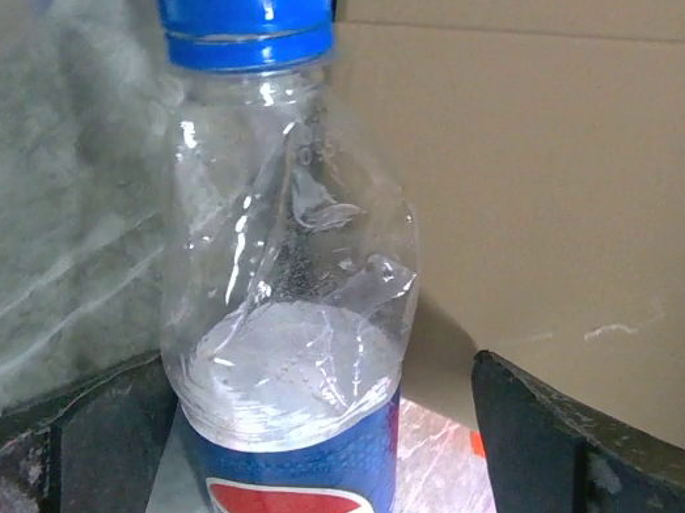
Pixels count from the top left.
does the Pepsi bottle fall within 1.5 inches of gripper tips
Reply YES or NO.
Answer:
NO.
